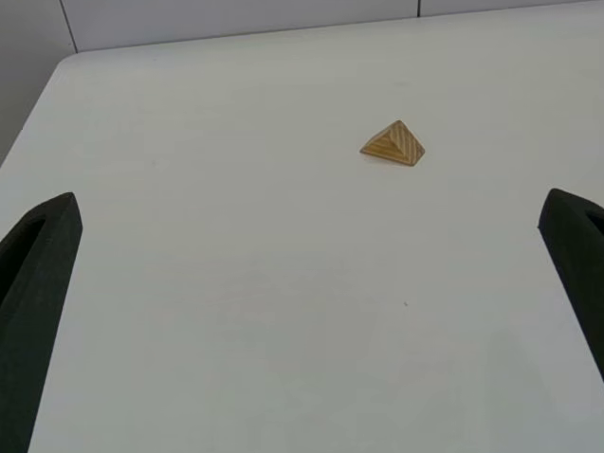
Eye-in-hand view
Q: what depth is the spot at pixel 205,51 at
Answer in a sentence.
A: From the lens, the spot at pixel 205,51 is about 68.3 centimeters away.
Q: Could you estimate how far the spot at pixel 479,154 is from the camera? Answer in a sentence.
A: Judging by eye, the spot at pixel 479,154 is 49.8 centimeters from the camera.
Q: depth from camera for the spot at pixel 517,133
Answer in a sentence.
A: The distance from the camera to the spot at pixel 517,133 comes out to 51.9 centimeters.
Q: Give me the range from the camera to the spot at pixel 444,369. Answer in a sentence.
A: Seen from the camera, the spot at pixel 444,369 lies at a depth of 34.6 centimeters.
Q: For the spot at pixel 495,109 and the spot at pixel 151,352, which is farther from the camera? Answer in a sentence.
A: Of the spot at pixel 495,109 and the spot at pixel 151,352, the one farther from the camera is the spot at pixel 495,109.
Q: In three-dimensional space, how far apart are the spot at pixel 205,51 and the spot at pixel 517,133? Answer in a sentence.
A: Taking depth into account, the spot at pixel 205,51 and the spot at pixel 517,133 are 35.1 centimeters apart.
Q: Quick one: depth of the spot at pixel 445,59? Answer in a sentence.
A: Seen from the camera, the spot at pixel 445,59 lies at a depth of 63.0 centimeters.
